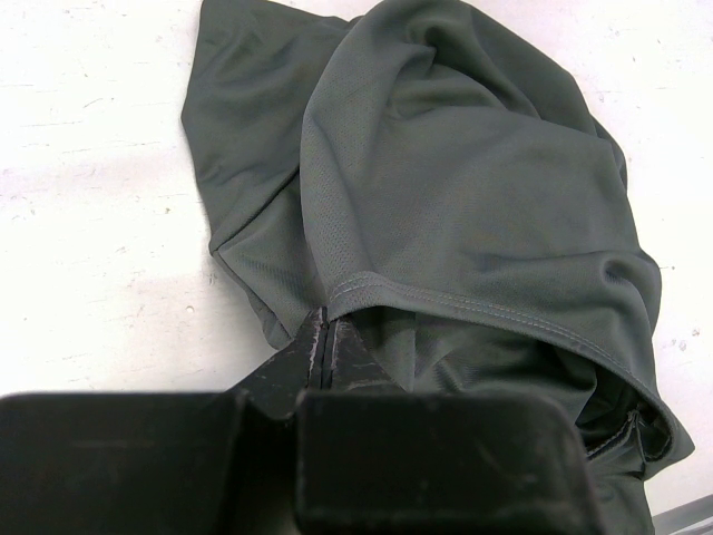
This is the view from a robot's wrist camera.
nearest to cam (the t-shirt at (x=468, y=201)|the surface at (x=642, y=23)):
The t-shirt at (x=468, y=201)
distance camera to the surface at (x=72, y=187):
23.0 centimetres
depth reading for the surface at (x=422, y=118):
24.6 centimetres
